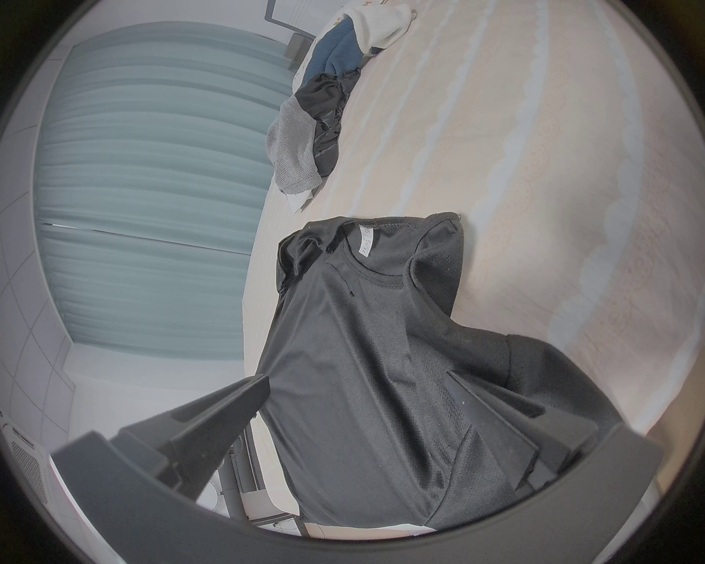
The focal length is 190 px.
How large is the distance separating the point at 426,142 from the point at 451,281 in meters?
0.132

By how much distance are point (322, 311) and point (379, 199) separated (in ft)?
0.514

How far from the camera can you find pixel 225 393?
0.205ft

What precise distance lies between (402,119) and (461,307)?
20.8 centimetres

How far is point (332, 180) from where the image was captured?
0.959 feet

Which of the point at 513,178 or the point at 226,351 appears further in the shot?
the point at 226,351

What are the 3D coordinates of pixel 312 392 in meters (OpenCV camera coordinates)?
(-0.056, 0.159, 0.252)

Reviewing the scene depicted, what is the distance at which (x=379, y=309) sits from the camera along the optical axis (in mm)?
172

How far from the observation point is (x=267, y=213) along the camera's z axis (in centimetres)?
89.7

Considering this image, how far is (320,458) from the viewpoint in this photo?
0.684ft

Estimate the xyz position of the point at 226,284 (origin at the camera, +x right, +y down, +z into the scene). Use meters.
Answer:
(-1.212, 0.012, 1.651)

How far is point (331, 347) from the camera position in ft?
0.737

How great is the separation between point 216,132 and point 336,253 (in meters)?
1.531

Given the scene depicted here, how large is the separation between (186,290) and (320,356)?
199.5cm

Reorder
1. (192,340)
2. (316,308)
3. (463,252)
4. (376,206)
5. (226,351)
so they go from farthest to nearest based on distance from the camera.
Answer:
(226,351), (192,340), (316,308), (376,206), (463,252)

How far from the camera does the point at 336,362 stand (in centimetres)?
21.2

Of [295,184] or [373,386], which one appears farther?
[295,184]

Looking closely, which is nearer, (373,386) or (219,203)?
(373,386)

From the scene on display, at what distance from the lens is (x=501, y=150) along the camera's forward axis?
91 millimetres

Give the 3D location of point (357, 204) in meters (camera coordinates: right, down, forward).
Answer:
(0.007, -0.095, 0.223)

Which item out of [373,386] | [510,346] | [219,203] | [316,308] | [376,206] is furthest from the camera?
[219,203]

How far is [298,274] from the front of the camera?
328mm

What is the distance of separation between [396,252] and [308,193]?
241 millimetres
